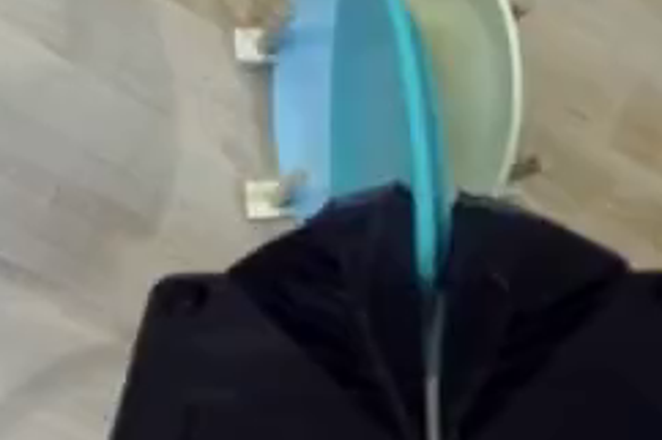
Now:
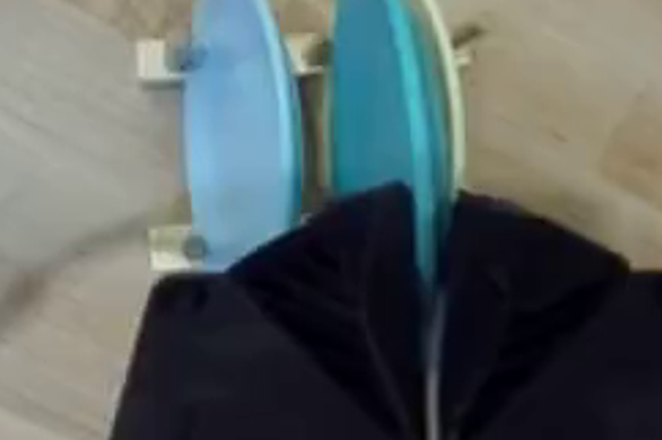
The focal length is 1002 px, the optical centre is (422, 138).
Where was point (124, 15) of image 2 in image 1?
[220, 10]
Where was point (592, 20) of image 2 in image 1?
[602, 19]
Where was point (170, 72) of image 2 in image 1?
[262, 55]
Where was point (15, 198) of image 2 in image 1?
[133, 160]
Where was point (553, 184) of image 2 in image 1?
[576, 155]
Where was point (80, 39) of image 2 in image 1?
[185, 31]
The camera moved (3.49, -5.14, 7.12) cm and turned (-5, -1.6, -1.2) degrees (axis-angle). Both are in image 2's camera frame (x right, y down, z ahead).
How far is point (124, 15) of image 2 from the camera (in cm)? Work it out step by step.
Match in image 1: (220, 10)
Lens distortion: small
Without the rotation = (220, 10) rotated by (5, 1.6, 1.2) degrees = (250, -83)
Disparity in x = 250 - 124 = 126 px
Pixels from centre = 250 - 422 = -172 px
Depth = (focal length * move right - pixels from centre * move ahead) / disparity = (1002 * 3.49 - (-172) * 7.12) / 126 = (3496.98 - (-1224.64)) / 126 = 4721.62 / 126 = 37.5 cm
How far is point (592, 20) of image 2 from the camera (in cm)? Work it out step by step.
Match in image 1: (602, 19)
Lens distortion: small
Without the rotation = (602, 19) rotated by (5, 1.6, 1.2) degrees = (637, -68)
Disparity in y = -68 - 20 = -88 px
Pixels from centre = -68 - 138 = -206 px
Depth = (focal length * move down - pixels from centre * move ahead) / disparity = (1002 * (-5.14) - (-206) * 7.12) / (-88) = (-5150.28 - (-1466.72)) / (-88) = -3683.56 / (-88) = 41.9 cm
